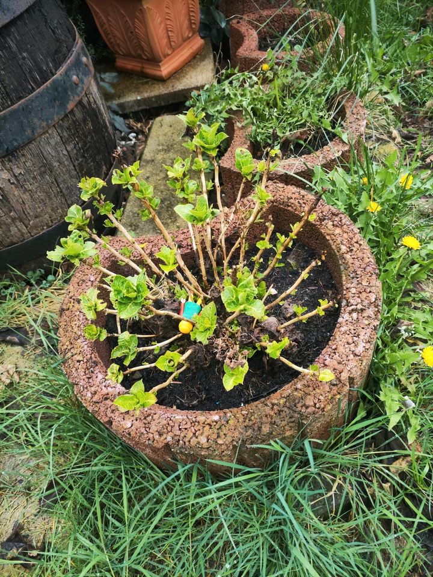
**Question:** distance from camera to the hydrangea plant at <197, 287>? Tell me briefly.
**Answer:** Looks like 0.899m.

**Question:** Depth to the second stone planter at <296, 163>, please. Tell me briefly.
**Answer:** About 1.165m.

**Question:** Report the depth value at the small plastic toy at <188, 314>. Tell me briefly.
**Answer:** I'd say 0.859m.

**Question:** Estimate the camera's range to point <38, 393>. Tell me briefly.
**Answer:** 1.079m from the camera.

